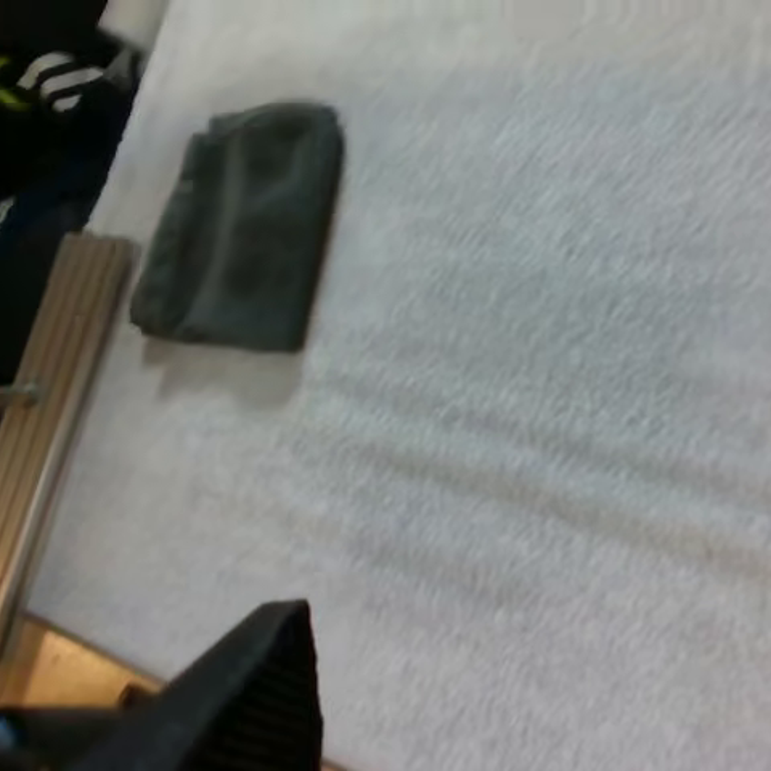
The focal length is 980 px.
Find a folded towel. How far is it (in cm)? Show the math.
Position in the image: (246, 225)
Endpoints: (213, 344), (267, 104)
Span in the image = sqrt((267 - 213)^2 + (344 - 104)^2) = 246 px
Actual span ≈ 15.2 cm
Distance from the camera = focal length * actual span / span in the image = 980 * 15.2 / 246 = 60.6 cm
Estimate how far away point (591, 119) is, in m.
0.500
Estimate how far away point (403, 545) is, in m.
0.498
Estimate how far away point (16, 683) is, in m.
0.624
